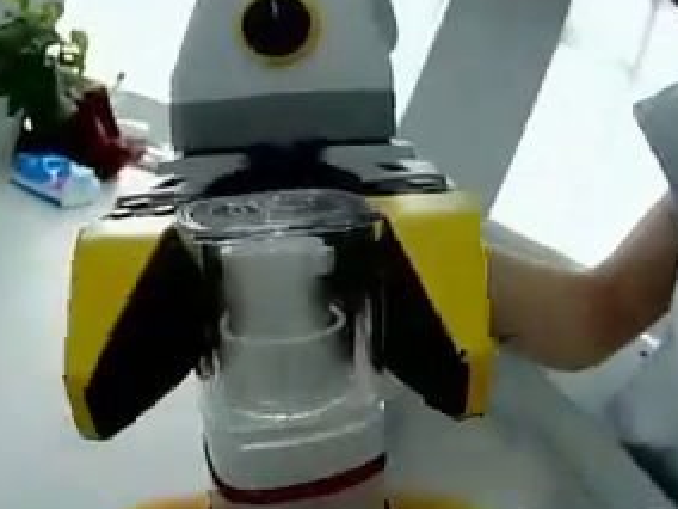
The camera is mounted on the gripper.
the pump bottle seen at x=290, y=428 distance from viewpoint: 3 inches
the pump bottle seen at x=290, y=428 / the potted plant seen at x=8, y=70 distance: 37 inches
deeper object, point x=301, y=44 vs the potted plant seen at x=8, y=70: the potted plant seen at x=8, y=70
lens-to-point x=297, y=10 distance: 6 inches
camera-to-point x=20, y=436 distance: 11 inches
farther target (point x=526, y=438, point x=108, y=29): point x=108, y=29
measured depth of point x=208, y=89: 6 inches
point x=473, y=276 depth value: 3 inches
